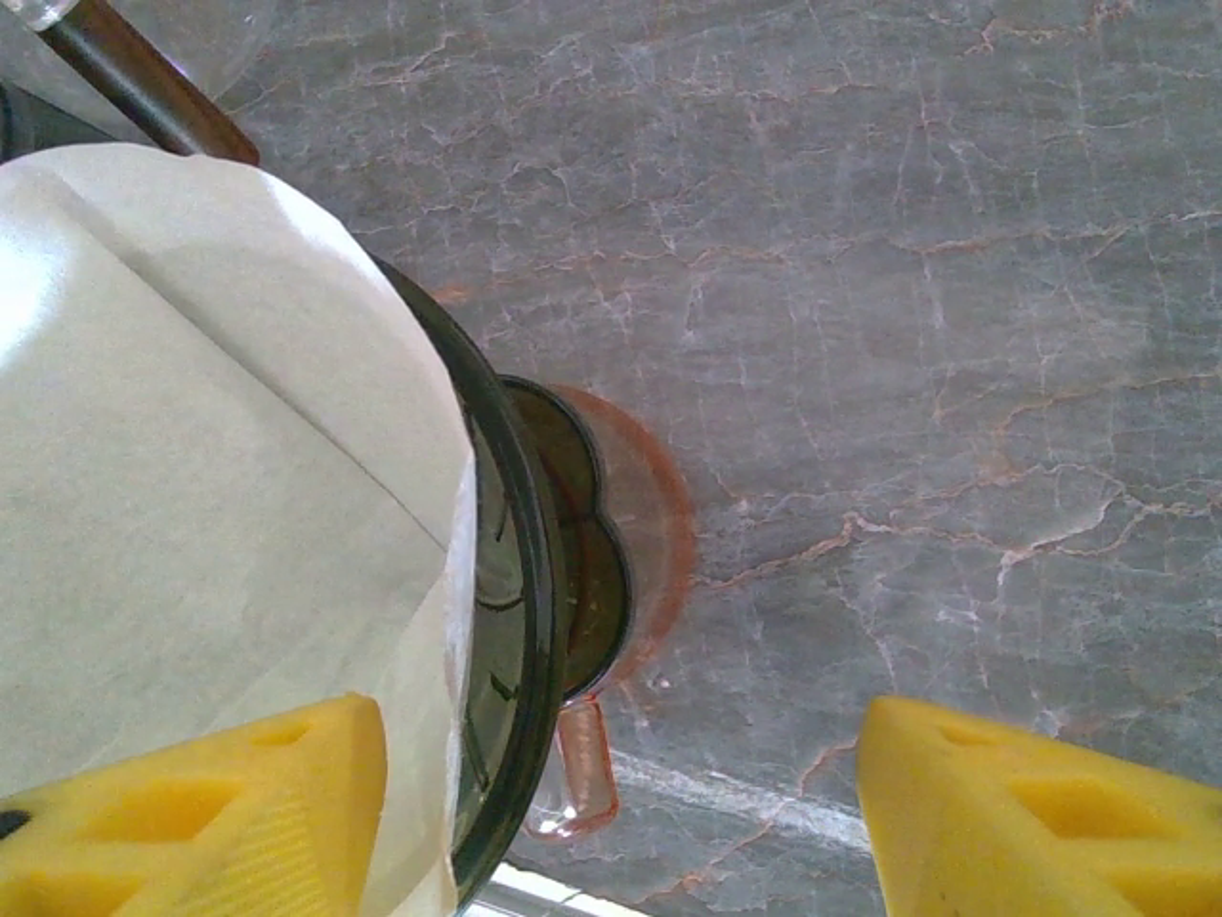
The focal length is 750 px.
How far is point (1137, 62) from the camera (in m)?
0.227
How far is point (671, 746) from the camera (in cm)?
24.6
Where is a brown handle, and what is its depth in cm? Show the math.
Pixel: (96, 39)
Endpoints: (130, 117), (175, 67)
Size in pixels = √((175 - 130)² + (117 - 67)²) = 67 px
True size ≈ 2.0 cm
Depth = focal length · true size / size in pixels = 750 · 2.0 / 67 = 22.4 cm
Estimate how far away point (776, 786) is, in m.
0.238
